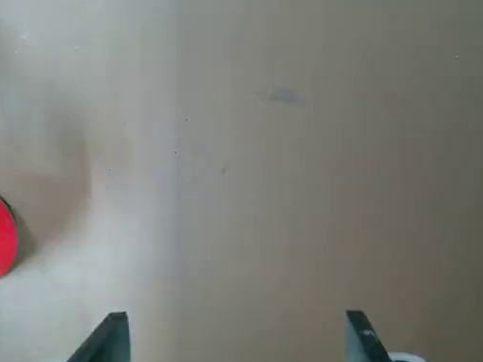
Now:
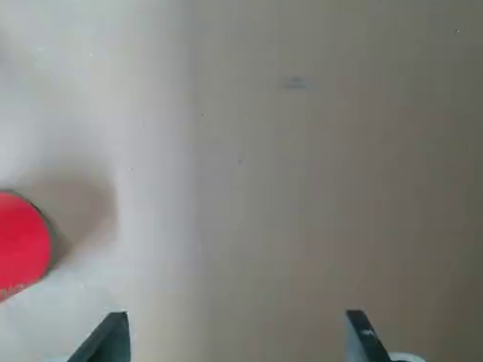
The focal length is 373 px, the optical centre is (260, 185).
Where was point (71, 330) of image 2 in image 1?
[34, 330]
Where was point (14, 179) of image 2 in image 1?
out of view
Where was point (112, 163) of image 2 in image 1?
[89, 160]
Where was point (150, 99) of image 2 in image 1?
[132, 96]
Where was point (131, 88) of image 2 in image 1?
[113, 84]
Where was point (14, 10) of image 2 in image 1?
out of view
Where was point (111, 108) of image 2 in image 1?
[91, 102]
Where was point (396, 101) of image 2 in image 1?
[385, 118]
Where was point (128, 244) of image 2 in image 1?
[99, 245]
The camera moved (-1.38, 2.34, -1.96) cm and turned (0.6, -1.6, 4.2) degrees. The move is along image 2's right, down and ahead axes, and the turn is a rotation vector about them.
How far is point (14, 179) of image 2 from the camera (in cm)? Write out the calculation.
In image 1: out of view, so can't triangulate
Depth ≈ 65.5 cm
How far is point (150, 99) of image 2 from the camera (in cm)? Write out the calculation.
In image 1: (132, 96)
Lens distortion: small
Corrected for the turn = (132, 96) rotated by (-0.6, 1.6, -4.2) degrees = (138, 110)
Disparity in x = 138 - 150 = -12 px
Pixels from centre = 138 - 260 = -122 px
Depth = (focal length × move right - pixels from centre × move ahead) / disparity = (373 × (-1.38) - (-122) × (-1.96)) / (-12) = (-514.74 - 239.12) / (-12) = -753.86 / (-12) = 62.8 cm
